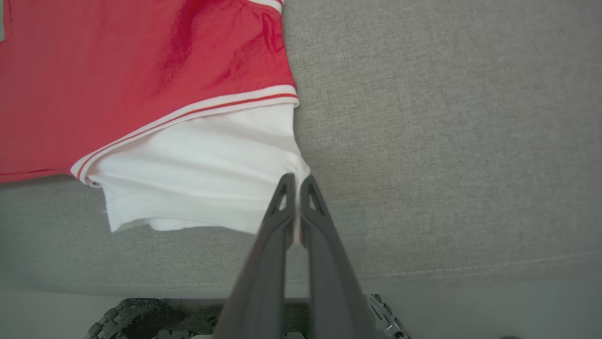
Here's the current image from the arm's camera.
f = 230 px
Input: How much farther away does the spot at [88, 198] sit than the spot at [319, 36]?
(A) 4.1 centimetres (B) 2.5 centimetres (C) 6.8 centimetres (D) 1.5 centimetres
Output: (A)
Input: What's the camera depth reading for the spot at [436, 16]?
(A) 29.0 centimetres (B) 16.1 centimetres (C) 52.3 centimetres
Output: (B)
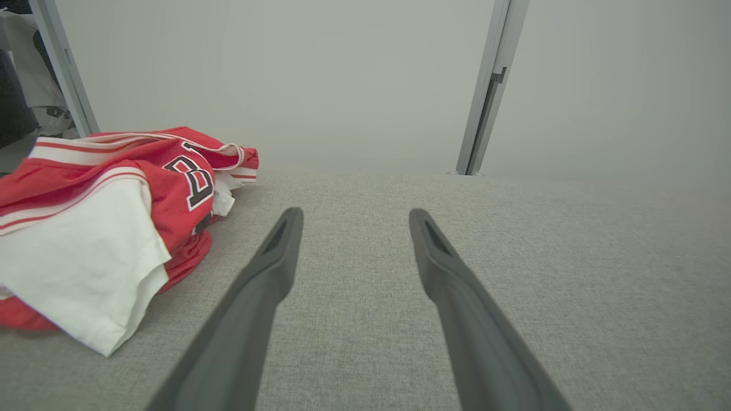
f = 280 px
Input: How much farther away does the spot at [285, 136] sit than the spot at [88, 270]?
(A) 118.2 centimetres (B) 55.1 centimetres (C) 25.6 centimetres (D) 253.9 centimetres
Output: (B)
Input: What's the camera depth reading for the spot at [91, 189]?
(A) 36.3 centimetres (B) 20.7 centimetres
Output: (B)
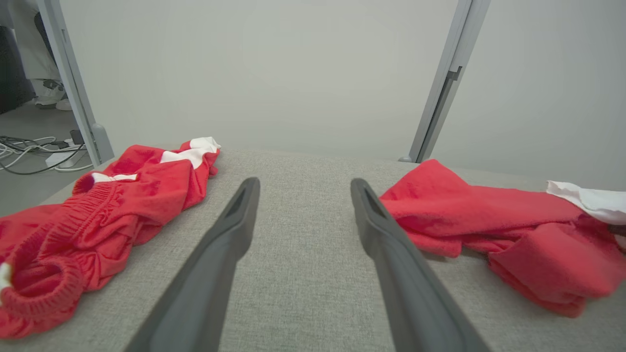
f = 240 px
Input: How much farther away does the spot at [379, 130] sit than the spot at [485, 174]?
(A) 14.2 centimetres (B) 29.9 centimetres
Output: (B)
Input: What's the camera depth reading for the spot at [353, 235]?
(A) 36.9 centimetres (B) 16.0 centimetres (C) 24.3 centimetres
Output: (C)
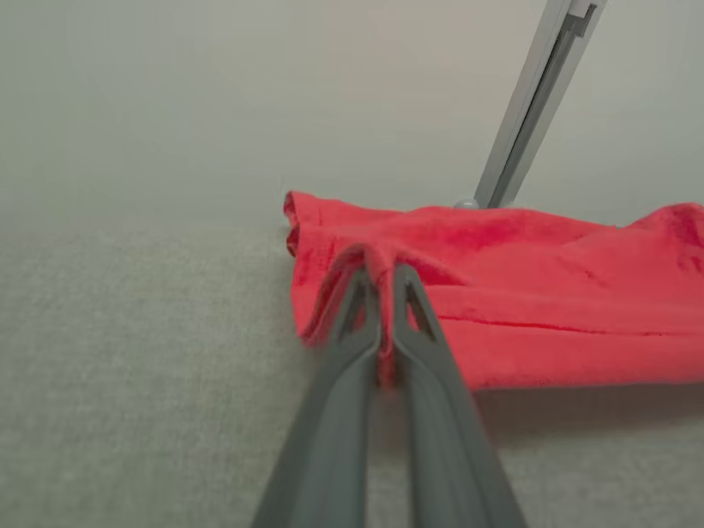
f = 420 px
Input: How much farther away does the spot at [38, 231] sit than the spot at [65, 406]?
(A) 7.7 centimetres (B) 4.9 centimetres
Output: (A)
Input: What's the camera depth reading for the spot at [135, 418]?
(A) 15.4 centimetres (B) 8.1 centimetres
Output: (A)
